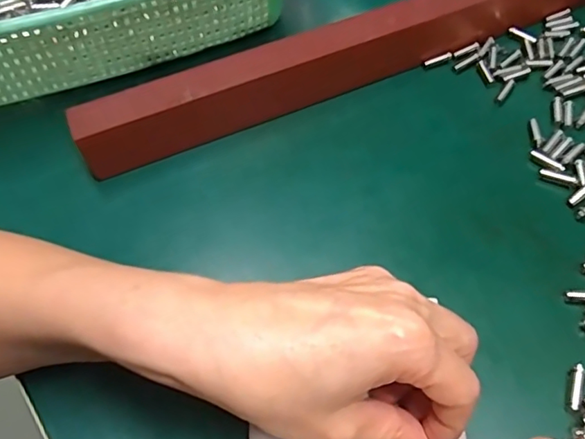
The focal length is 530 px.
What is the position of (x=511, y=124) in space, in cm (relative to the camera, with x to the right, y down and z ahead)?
(13.8, -6.0, 32.2)

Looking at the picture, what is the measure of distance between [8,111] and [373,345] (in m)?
0.303

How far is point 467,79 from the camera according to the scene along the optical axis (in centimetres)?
34.8

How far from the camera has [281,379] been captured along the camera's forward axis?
180mm

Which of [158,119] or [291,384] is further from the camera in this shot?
[158,119]

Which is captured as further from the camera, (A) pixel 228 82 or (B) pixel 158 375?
(A) pixel 228 82

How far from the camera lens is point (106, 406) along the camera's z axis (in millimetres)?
250

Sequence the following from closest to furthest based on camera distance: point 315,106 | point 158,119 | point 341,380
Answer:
1. point 341,380
2. point 158,119
3. point 315,106

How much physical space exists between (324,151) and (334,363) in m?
0.177

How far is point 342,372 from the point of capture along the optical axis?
0.179 meters

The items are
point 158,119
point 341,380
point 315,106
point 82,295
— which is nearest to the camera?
point 341,380

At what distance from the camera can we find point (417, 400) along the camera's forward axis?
22.7 cm

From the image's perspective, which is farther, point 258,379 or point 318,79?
point 318,79

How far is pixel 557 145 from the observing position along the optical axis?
1.002 feet

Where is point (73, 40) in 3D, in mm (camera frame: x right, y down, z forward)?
(-131, -108, 322)

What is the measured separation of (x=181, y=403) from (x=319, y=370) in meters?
0.098

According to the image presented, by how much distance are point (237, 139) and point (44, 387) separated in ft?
0.565

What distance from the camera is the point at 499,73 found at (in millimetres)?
344

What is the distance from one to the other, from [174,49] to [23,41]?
92 millimetres

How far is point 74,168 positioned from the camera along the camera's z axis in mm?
335

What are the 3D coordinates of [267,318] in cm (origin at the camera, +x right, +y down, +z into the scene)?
(-0.8, 3.4, 18.7)

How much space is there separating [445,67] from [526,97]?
0.191ft

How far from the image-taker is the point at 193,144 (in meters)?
0.333
